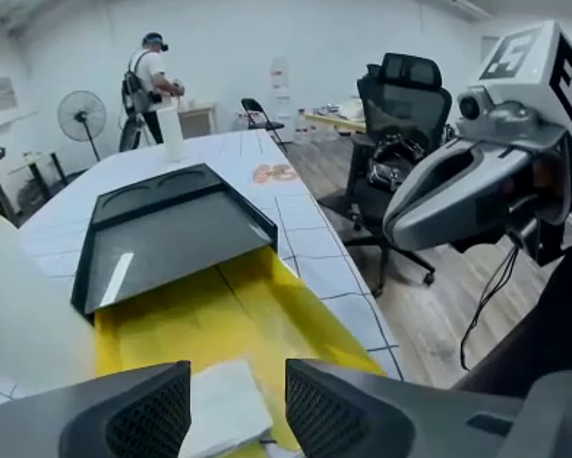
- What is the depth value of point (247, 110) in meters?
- That's 2.882 meters.
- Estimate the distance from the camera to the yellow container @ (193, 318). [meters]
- Somewhere near 0.204 meters.
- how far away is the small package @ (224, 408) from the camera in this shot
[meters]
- Estimated at 0.134 meters.
